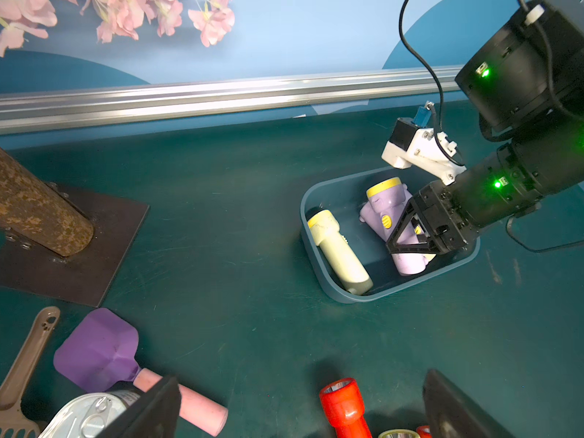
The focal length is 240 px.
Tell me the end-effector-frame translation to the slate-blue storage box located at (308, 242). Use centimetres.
1.1 cm right, 5.9 cm down and 20.4 cm forward
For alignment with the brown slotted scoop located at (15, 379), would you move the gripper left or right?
left
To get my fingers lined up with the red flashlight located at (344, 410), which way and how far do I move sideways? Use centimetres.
4.6 cm right
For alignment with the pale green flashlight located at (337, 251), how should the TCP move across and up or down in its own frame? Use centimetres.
4.9 cm right and 7.9 cm down
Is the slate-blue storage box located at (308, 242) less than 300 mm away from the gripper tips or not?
yes
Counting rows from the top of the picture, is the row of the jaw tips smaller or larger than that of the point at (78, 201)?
larger
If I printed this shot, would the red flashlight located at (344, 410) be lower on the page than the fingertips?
yes
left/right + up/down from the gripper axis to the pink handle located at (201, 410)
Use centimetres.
10.0 cm left and 17.4 cm down
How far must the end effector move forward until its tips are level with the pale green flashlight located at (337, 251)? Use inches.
8.6 in
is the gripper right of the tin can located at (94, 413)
yes
